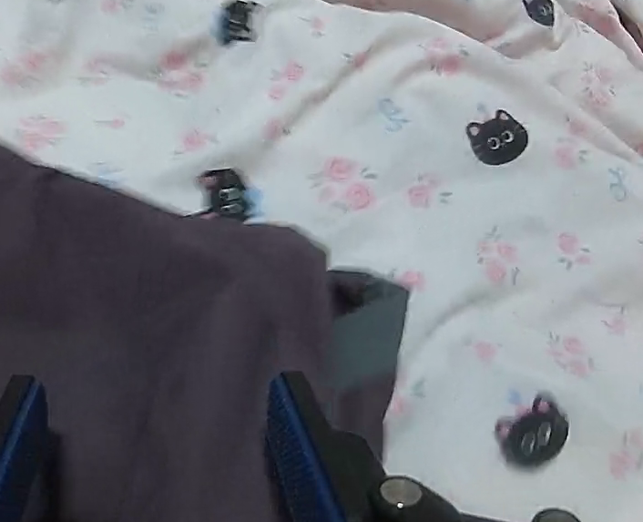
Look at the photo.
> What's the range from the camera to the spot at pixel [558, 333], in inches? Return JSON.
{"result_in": 9.4}
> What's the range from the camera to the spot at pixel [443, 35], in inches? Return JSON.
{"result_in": 11.6}
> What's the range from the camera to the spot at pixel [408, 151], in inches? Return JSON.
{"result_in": 10.7}
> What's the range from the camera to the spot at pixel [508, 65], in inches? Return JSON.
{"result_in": 11.7}
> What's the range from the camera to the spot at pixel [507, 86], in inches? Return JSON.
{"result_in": 11.5}
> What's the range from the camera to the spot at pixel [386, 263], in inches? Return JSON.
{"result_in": 9.6}
